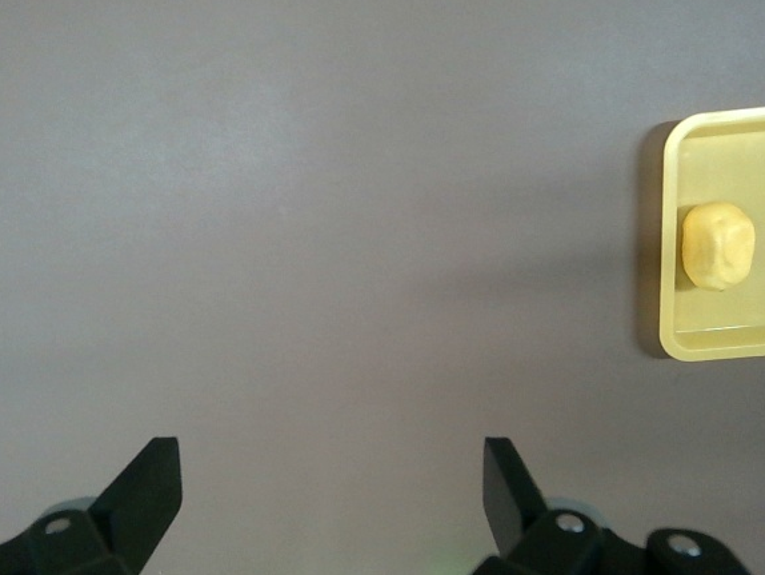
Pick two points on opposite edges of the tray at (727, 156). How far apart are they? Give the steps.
Physical span ≈ 25.9 cm
Opposite edges: (723, 112), (723, 358)
Apparent span = 358 - 112 = 246 px
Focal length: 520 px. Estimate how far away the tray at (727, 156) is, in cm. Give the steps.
Distance = focal length * physical span / apparent span = 520 * 25.9 / 246 = 54.7 cm
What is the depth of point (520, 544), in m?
0.101
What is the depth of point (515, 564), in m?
0.088
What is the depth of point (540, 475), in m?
0.615
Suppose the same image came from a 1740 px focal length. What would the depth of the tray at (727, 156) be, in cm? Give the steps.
Distance = focal length * physical span / apparent span = 1740 * 25.9 / 246 = 183.2 cm
